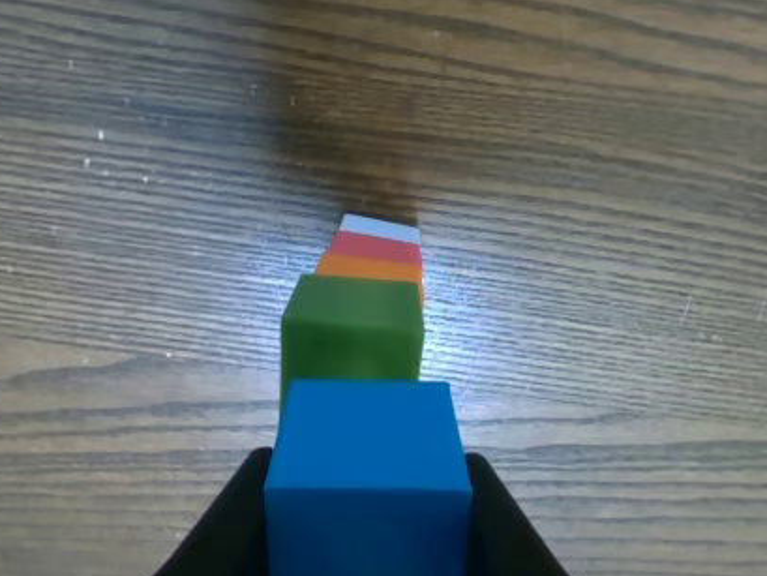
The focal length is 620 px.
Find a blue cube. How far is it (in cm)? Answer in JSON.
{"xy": [368, 481], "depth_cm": 7.8}
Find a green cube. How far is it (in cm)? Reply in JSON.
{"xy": [359, 338], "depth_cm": 11.8}
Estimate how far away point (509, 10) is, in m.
0.186
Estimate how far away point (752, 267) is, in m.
0.208
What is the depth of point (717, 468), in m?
0.234
